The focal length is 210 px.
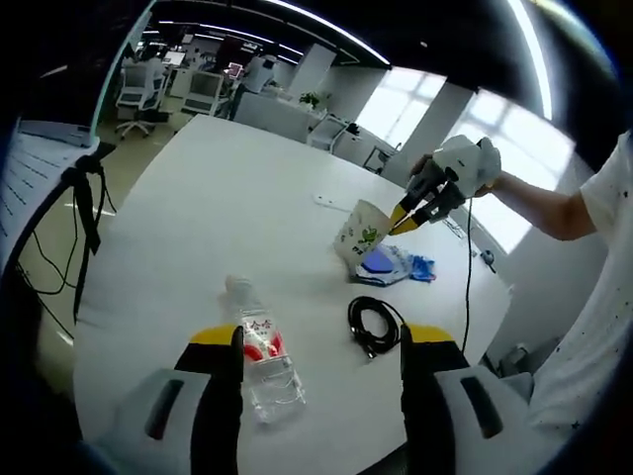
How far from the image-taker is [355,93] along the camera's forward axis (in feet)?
14.248

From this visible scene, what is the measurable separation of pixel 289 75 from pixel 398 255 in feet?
20.263

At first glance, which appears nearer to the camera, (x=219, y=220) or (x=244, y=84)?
(x=219, y=220)

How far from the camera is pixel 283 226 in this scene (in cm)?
42.0

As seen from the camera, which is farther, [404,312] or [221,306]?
[404,312]

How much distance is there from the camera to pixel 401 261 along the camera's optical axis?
516mm

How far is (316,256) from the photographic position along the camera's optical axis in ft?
1.306

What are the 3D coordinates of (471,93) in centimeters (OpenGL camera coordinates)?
(224.0, 212.8, -196.1)

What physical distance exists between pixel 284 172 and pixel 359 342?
0.529m

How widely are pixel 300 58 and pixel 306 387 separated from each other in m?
6.758

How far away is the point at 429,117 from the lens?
2634mm

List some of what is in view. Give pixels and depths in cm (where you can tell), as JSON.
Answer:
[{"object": "clear water bottle", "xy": [260, 348]}, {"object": "coiled black cable", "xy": [373, 322]}, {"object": "white table", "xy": [227, 198], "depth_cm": 39.7}, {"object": "cup", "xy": [358, 231], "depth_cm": 30.0}]

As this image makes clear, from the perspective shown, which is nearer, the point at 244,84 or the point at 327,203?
the point at 327,203

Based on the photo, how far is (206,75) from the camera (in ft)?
5.068

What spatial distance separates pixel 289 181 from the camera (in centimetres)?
59.5

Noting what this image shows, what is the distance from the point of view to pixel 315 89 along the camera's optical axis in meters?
4.914

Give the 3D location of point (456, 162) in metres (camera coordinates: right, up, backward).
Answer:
(0.159, 0.085, -0.198)

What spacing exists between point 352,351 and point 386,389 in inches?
3.27
